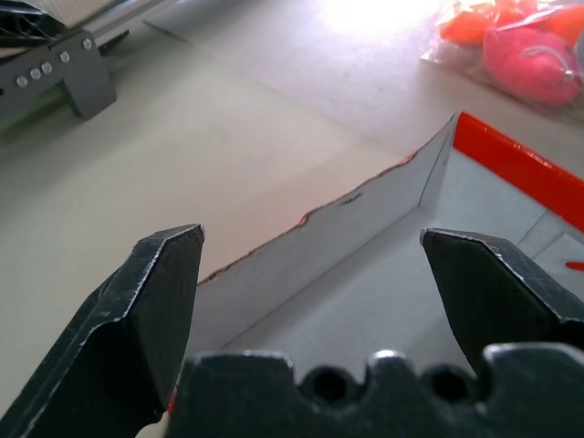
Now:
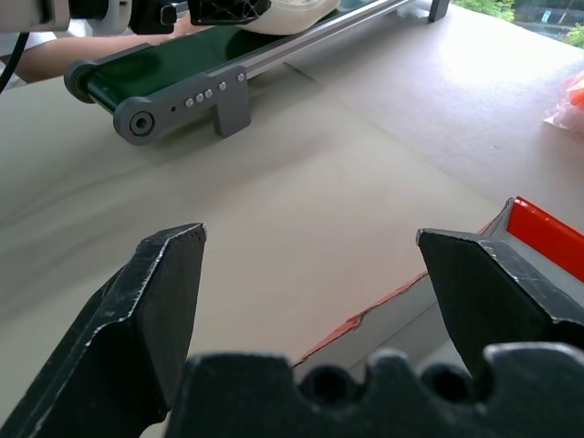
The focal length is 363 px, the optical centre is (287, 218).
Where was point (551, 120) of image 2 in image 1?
[427, 57]
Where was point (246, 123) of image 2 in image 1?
[112, 99]
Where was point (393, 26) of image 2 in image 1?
out of view
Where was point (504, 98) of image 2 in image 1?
[382, 39]
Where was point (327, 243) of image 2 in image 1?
[219, 219]
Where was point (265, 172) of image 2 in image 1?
[141, 152]
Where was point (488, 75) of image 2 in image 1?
[365, 17]
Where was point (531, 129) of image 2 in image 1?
[410, 67]
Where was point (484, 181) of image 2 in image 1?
[373, 125]
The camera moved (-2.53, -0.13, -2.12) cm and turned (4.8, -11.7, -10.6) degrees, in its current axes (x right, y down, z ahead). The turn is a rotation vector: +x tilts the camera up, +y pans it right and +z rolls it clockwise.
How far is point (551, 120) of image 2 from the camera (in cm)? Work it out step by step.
Same point in image 1: (427, 57)
Lens distortion: small
Without the rotation = (427, 57) rotated by (-4.8, 11.7, 10.6) degrees = (542, 113)
Parallax in x = 542 - 551 = -9 px, too small to triangulate
Estimated depth: about 36.1 cm
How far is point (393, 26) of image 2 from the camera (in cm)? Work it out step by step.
Same point in image 1: out of view, so can't triangulate
Estimated depth: about 52.9 cm
